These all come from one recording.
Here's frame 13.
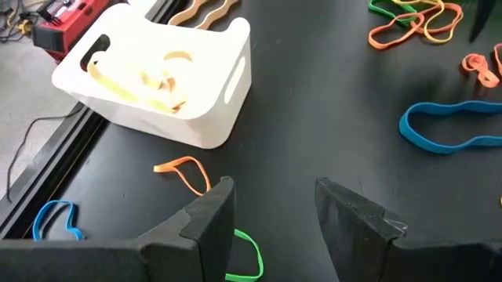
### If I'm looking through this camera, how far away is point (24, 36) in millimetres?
1883 millimetres

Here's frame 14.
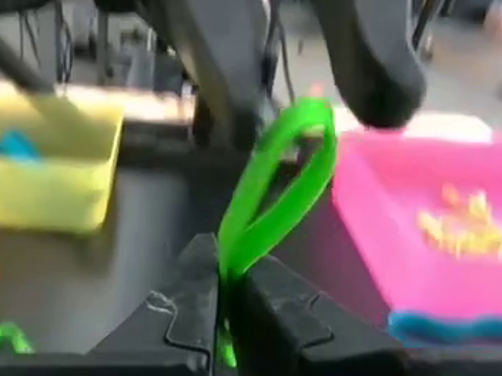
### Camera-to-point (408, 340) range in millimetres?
339 millimetres

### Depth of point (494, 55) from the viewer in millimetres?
4539 millimetres

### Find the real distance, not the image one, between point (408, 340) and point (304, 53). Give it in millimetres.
3677 millimetres

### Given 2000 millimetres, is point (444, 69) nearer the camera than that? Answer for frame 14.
no

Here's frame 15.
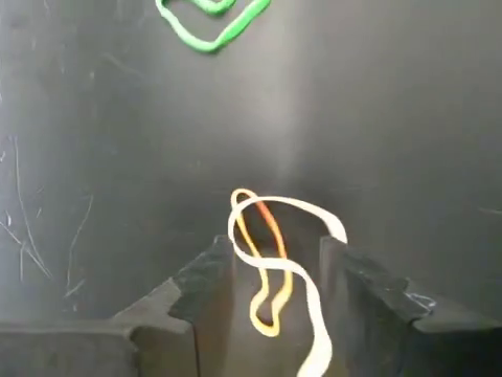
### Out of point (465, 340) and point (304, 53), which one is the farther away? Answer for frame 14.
point (304, 53)

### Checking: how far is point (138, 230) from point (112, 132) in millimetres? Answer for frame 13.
139 millimetres

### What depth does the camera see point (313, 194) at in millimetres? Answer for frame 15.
184 millimetres

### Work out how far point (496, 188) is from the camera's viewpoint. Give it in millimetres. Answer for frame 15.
186 millimetres

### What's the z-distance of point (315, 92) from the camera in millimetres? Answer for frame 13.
319 millimetres

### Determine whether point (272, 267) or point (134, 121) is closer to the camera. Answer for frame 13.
point (272, 267)

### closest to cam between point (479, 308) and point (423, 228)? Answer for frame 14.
point (479, 308)

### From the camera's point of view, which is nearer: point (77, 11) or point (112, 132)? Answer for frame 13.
point (112, 132)

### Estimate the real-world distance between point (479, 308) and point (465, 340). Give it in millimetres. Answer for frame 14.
26 millimetres

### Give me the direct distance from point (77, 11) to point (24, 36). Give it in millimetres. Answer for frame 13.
1023 millimetres

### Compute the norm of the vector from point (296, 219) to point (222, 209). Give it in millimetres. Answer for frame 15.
41 millimetres

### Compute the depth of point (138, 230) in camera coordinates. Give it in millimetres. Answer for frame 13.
268 millimetres

